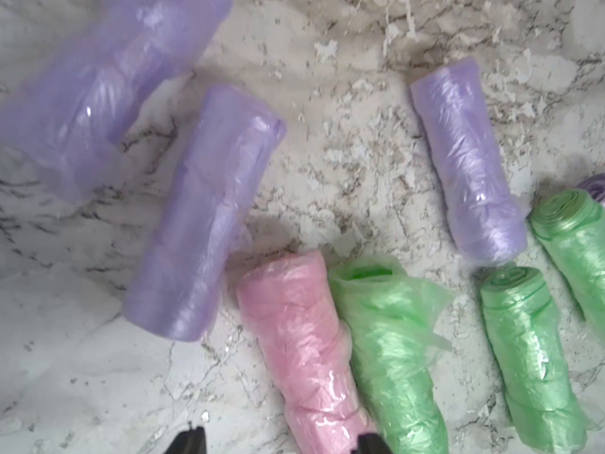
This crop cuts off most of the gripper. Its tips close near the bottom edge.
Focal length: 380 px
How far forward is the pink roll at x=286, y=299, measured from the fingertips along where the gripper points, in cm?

7.1 cm

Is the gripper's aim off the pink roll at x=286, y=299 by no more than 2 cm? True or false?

True

